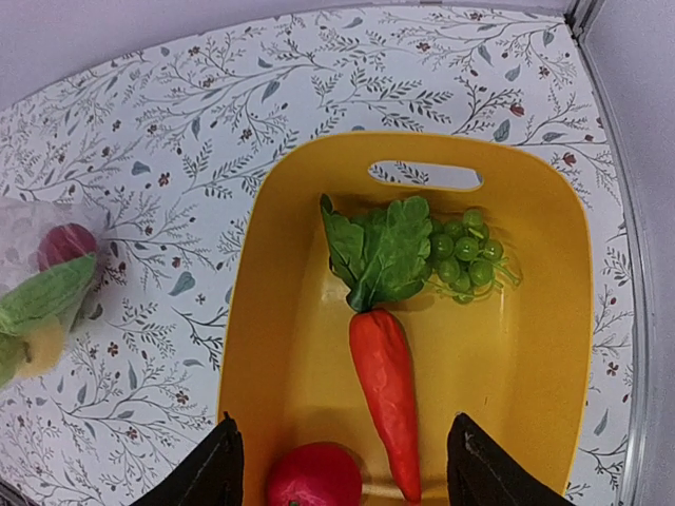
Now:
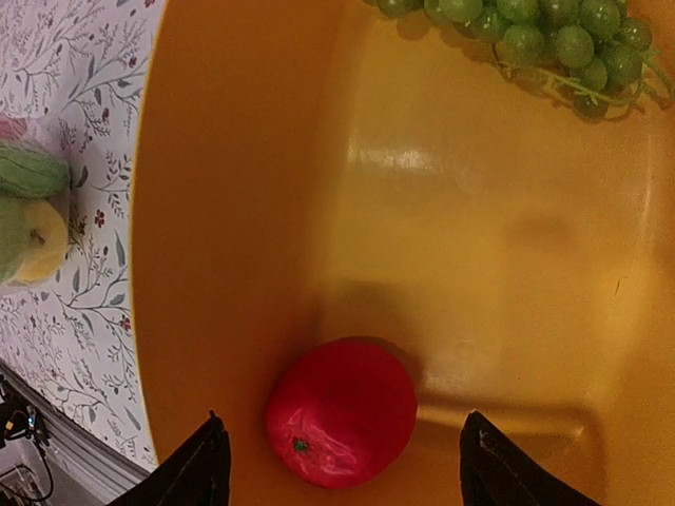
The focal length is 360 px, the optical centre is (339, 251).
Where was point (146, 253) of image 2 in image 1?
[225, 394]
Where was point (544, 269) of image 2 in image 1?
[436, 394]
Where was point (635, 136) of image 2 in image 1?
[494, 309]
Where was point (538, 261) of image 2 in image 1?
[432, 390]
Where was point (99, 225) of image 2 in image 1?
[112, 354]
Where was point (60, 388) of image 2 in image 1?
[44, 484]
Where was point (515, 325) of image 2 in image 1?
[420, 429]
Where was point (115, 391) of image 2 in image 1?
[112, 488]
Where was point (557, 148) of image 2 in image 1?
[442, 323]
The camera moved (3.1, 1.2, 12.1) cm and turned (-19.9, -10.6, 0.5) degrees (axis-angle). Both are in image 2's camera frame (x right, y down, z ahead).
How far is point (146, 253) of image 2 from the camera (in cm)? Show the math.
In image 1: (225, 394)
Lens distortion: too large to triangulate
Depth by eye: about 9.9 cm
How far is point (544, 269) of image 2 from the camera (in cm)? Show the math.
In image 1: (436, 394)
Lens distortion: too large to triangulate
Depth by eye: about 16.1 cm
